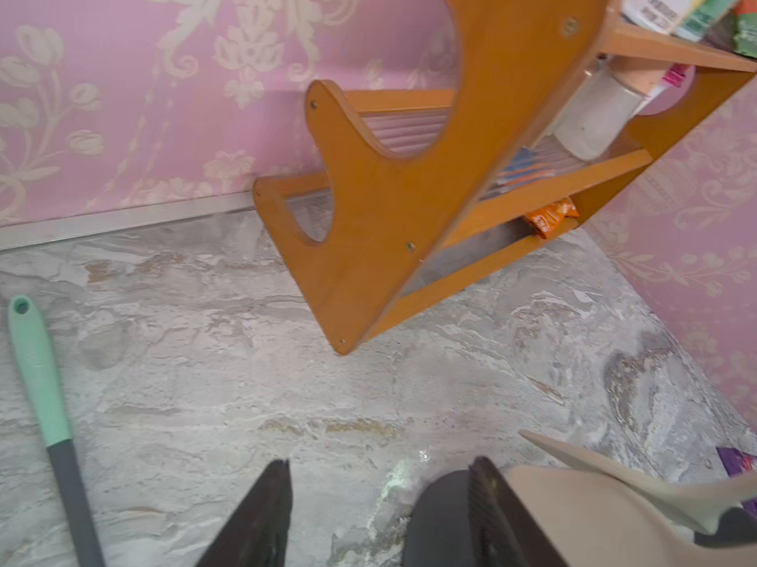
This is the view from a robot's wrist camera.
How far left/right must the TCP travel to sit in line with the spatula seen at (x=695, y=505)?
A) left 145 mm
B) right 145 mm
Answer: B
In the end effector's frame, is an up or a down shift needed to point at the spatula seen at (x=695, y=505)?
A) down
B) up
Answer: A
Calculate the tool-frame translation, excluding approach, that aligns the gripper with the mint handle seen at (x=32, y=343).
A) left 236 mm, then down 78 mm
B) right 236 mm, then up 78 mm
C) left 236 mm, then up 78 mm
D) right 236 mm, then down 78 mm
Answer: A
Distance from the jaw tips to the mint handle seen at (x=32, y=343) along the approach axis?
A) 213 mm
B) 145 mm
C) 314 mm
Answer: B
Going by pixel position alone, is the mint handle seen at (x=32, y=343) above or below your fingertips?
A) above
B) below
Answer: A
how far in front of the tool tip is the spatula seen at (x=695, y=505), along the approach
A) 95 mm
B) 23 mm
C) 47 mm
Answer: C
